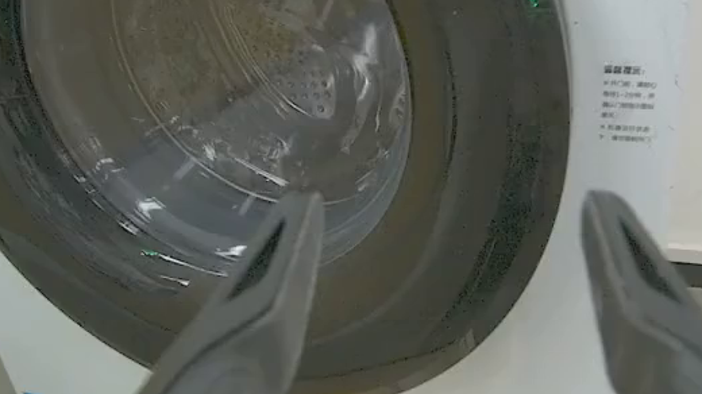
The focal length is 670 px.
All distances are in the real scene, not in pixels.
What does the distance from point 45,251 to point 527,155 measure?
1.306 ft

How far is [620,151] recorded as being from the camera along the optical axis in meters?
0.372

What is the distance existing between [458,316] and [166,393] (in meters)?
0.358

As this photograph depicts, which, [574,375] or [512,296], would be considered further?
[574,375]

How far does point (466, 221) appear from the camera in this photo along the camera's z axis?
1.291ft

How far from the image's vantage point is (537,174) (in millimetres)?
351

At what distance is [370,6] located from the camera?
0.437 m

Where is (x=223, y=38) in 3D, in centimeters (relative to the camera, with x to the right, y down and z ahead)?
(-9.3, -11.7, 50.0)

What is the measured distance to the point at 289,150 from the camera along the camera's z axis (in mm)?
519

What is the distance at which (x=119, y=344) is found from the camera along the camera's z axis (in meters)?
0.563

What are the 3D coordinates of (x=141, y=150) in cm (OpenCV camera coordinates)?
(-17.0, -3.8, 56.7)

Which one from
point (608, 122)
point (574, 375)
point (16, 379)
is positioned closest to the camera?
point (608, 122)

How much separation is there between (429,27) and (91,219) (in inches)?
13.08

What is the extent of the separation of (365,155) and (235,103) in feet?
0.363

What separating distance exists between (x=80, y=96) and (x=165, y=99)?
0.065m

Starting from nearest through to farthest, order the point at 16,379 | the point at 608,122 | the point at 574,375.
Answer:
the point at 608,122 < the point at 574,375 < the point at 16,379

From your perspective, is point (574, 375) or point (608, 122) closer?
point (608, 122)

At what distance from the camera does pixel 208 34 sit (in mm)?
501

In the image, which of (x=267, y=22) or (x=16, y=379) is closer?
(x=267, y=22)

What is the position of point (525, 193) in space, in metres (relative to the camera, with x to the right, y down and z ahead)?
(0.097, -0.002, 0.359)

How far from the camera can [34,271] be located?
569 millimetres

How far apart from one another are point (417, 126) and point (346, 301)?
0.480ft

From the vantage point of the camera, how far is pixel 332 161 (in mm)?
506
